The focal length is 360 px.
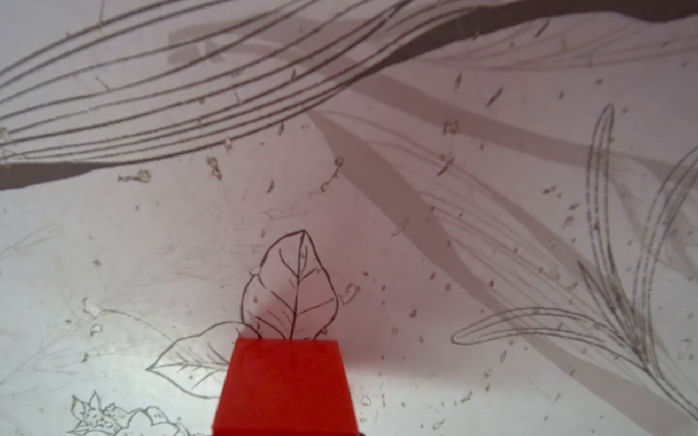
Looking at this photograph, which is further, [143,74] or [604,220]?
[604,220]

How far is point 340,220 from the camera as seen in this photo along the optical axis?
0.106 m

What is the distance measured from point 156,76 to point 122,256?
49mm

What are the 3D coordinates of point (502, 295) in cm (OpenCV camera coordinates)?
(4.5, 2.2, 11.7)

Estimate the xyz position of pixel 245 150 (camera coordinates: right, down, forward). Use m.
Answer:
(-0.029, -0.018, 0.099)

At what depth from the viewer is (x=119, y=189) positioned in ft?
0.310

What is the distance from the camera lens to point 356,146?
0.340 feet

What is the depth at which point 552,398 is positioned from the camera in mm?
126

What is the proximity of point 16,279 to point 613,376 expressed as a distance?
0.189 meters

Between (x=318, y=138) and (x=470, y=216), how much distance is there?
0.158 feet

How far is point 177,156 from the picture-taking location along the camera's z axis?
9.6cm

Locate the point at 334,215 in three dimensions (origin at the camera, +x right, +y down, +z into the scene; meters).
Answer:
(-0.005, -0.001, 0.106)

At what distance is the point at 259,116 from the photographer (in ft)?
0.322

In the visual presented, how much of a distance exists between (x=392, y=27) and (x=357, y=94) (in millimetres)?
17

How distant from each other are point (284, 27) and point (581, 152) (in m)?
0.086

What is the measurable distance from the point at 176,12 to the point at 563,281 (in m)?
0.129

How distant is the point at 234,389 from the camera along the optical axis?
84 millimetres

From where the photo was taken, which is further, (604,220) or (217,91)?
(604,220)

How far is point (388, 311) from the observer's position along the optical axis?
113 millimetres

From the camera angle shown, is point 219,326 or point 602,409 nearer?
point 219,326

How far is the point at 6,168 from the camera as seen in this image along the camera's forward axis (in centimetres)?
8.8
